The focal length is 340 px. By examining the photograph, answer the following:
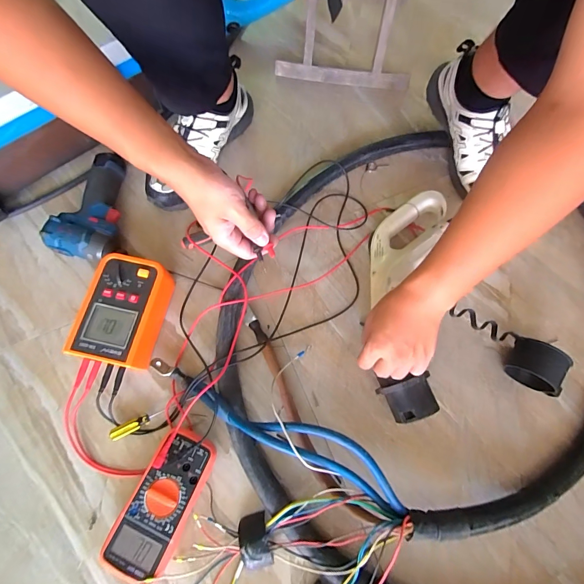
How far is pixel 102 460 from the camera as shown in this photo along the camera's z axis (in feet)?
1.59

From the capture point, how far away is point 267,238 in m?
0.40

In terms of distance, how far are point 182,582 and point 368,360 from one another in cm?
38.5

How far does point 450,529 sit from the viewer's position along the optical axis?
410 millimetres

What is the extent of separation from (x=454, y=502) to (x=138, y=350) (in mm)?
495

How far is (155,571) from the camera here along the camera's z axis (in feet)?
1.36

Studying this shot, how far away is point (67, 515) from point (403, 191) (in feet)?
2.41

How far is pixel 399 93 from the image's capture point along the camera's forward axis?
2.270 feet

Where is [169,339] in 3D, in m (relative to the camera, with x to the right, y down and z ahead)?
(-0.196, 0.077, 0.537)

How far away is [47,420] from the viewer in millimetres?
500

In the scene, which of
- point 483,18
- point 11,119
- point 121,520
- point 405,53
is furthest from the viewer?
point 483,18

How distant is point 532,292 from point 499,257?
1.102ft

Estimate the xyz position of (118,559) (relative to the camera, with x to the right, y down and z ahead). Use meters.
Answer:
(-0.213, 0.329, 0.413)

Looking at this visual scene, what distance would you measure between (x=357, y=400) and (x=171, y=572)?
0.34 meters

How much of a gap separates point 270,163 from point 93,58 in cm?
35.8

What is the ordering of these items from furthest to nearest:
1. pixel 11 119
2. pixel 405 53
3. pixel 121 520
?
1. pixel 405 53
2. pixel 11 119
3. pixel 121 520

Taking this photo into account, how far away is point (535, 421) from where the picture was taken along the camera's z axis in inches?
20.32

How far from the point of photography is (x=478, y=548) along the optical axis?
0.47 meters

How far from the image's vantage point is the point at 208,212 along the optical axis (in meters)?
0.37

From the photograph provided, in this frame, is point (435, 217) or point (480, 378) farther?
point (435, 217)

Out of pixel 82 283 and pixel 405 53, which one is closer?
pixel 82 283

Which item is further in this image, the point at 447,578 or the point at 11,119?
the point at 11,119

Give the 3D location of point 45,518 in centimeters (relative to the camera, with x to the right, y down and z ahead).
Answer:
(-34.0, 31.2, 46.4)
